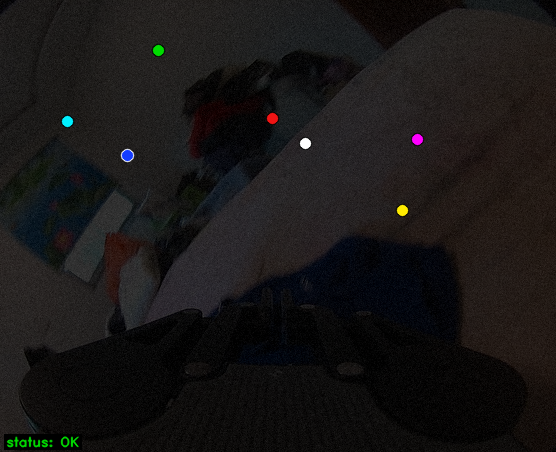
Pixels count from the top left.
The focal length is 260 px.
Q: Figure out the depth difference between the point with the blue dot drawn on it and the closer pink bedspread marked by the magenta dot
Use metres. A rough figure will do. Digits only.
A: 2.5
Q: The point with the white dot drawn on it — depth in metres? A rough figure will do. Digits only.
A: 0.5
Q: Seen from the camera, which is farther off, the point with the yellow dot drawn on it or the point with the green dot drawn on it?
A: point with the green dot drawn on it
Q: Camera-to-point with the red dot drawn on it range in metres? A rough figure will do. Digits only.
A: 1.7
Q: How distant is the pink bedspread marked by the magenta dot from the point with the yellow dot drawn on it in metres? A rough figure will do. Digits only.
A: 0.1
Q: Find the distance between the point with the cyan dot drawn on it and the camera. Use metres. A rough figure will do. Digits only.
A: 2.3
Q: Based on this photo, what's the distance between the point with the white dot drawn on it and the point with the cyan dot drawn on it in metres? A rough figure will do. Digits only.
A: 3.5
